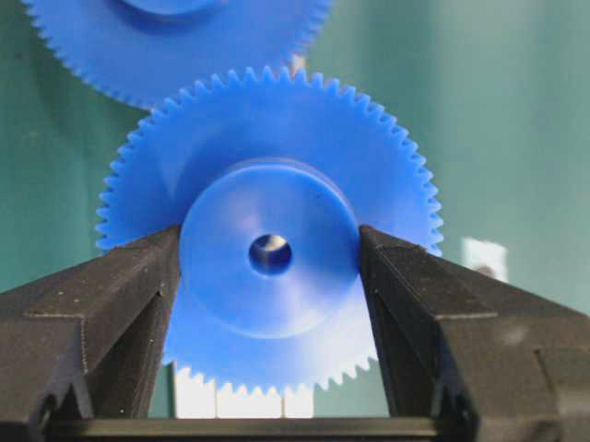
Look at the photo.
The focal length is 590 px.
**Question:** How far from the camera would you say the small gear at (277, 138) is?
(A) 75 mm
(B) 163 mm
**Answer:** B

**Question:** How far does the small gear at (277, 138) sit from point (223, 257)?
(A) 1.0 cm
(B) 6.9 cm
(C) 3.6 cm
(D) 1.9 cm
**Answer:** C

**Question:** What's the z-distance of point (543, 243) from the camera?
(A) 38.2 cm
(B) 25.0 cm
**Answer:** B

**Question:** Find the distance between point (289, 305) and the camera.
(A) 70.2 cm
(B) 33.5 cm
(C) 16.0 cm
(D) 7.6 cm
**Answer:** C

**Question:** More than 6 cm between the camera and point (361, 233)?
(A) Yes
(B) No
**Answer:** A

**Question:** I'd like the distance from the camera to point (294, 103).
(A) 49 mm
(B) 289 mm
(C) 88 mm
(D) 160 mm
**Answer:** D

